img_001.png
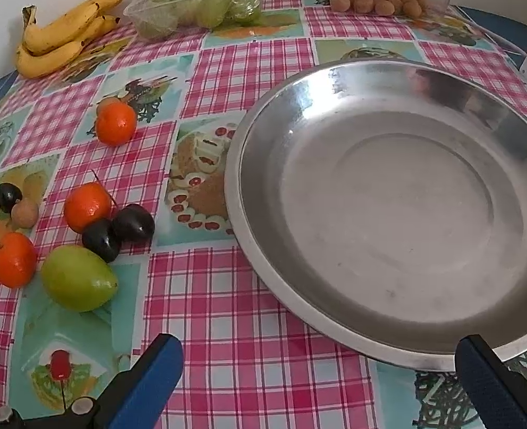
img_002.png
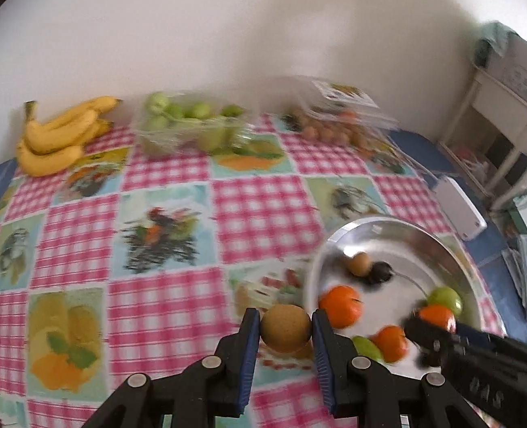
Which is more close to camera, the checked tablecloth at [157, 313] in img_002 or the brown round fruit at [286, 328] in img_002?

The brown round fruit.

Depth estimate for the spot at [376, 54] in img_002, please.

Approx. 0.406 m.

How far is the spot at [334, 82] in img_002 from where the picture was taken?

Approx. 0.422 m.

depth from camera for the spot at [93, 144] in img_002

Approx. 0.366 m.

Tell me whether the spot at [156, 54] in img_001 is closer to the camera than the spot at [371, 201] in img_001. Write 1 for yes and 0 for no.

0

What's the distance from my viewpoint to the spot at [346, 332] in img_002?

Approx. 0.209 m.

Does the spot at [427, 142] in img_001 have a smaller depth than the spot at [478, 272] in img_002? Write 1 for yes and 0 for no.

1

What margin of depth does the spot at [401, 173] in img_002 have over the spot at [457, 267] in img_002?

Approx. 0.157 m.

